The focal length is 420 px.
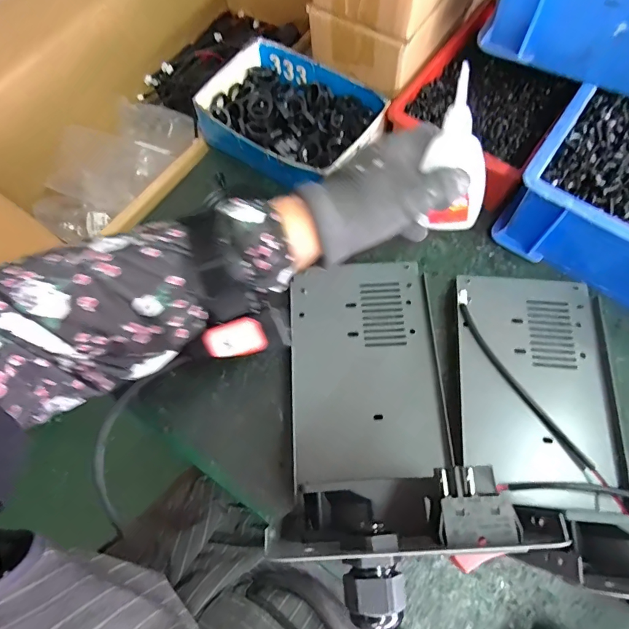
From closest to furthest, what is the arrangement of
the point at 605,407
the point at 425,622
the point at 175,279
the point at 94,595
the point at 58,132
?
1. the point at 94,595
2. the point at 175,279
3. the point at 425,622
4. the point at 605,407
5. the point at 58,132

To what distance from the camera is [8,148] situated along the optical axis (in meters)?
0.548

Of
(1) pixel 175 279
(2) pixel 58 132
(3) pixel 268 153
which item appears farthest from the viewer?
(2) pixel 58 132

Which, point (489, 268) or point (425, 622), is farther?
point (489, 268)

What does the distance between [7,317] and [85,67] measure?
51.0cm

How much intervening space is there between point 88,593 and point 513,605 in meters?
0.266

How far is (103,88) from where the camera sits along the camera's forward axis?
0.608 metres

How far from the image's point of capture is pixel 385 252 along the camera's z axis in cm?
39.2

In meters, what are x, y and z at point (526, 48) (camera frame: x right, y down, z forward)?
(0.174, -0.218, 0.347)

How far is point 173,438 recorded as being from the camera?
33.7cm

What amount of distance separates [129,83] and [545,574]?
77.2 centimetres

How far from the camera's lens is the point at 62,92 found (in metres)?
0.566

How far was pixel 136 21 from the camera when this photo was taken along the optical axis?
23.89 inches

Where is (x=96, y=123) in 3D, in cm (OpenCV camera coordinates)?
(-32.0, -28.0, 62.2)

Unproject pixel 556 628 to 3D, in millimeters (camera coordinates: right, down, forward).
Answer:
(163, 211, 284)

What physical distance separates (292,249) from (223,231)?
45mm

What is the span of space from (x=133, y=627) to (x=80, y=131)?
63.0cm

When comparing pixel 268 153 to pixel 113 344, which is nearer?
pixel 113 344

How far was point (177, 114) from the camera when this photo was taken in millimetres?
638

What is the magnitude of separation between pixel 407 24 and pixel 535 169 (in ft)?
0.517

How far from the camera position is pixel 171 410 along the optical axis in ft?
1.123

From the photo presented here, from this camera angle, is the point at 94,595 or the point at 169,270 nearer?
the point at 94,595

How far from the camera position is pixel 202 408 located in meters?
0.343
